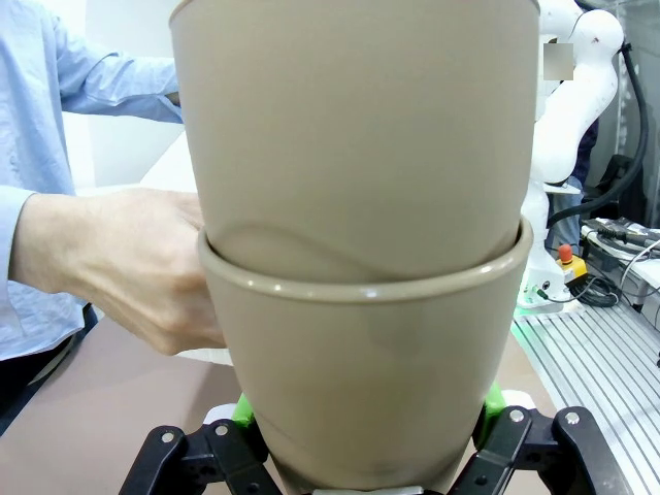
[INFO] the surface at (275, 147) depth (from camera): 2.2in
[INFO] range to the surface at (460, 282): 2.5in
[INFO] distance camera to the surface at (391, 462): 3.2in
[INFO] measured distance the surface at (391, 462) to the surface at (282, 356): 1.6in
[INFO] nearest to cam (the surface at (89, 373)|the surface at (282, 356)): the surface at (282, 356)
